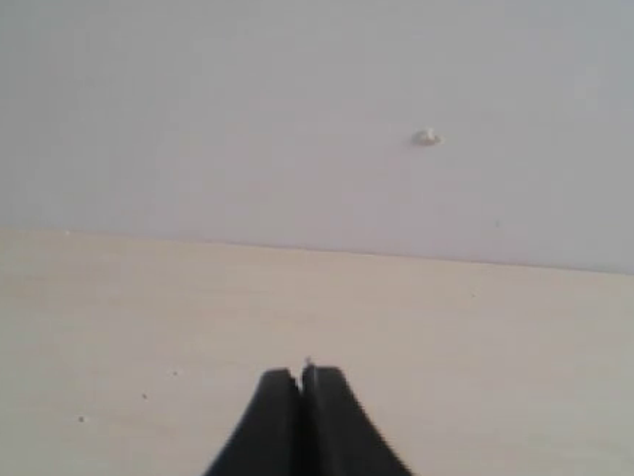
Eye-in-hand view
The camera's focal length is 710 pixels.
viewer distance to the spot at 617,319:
645 mm
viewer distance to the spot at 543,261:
732 mm
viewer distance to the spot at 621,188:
696 mm
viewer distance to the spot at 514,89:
650 mm
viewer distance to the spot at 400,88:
648 mm
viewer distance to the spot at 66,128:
664 mm
